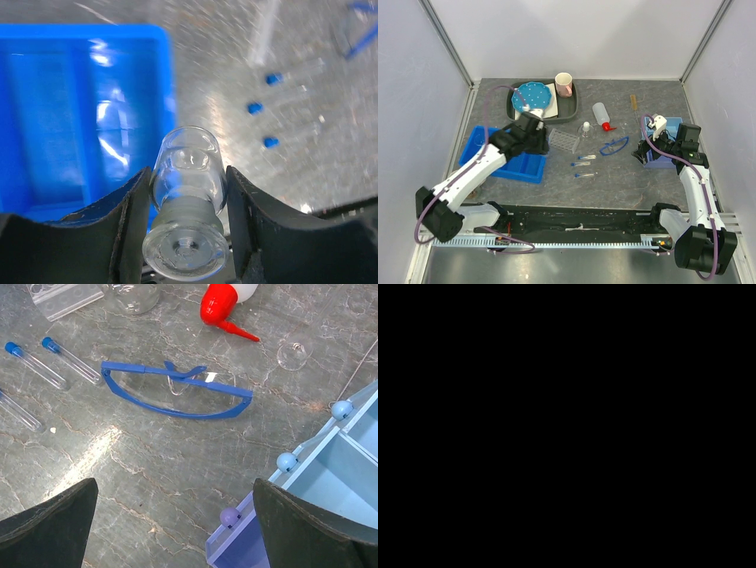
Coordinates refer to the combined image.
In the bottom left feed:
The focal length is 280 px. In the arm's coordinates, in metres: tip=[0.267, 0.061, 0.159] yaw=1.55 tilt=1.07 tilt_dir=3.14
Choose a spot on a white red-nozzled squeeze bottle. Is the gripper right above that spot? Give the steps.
White red-nozzled squeeze bottle: at (225, 301)
Going straight down, the gripper lands at: (180, 496)
Gap right in the image ≈ 0.050 m
Gap up in the image ≈ 0.194 m
Image right, in the arm's axes = (cos(yaw), sin(yaw)) = (cos(1.55), sin(1.55)) = (0.021, 1.000)
Image up, in the arm's axes = (-sin(yaw), cos(yaw)) = (-1.000, 0.021)
Move = gap right × image right + gap up × image up = 0.050 × (0.021, 1.000) + 0.194 × (-1.000, 0.021) = (-0.193, 0.054) m
Target = tip + move = (0.267, 0.061) + (-0.193, 0.054) = (0.074, 0.115) m
Length of the move = √((-0.193)² + 0.054²) = 0.200 m
Lined up (within 0.02 m)? 0.200 ≥ 0.02, so no
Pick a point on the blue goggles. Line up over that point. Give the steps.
Blue goggles: at (176, 391)
Going straight down, the gripper lands at: (180, 496)
Gap right in the image ≈ -0.003 m
Gap up in the image ≈ 0.115 m
Image right, in the arm's axes = (cos(yaw), sin(yaw)) = (cos(1.55), sin(1.55)) = (0.021, 1.000)
Image up, in the arm's axes = (-sin(yaw), cos(yaw)) = (-1.000, 0.021)
Move = gap right × image right + gap up × image up = -0.003 × (0.021, 1.000) + 0.115 × (-1.000, 0.021) = (-0.115, -0.001) m
Target = tip + move = (0.267, 0.061) + (-0.115, -0.001) = (0.152, 0.060) m
Length of the move = √((-0.115)² + (-0.001)²) = 0.115 m
Already lined up (within 0.02 m)? 0.115 ≥ 0.02, so no
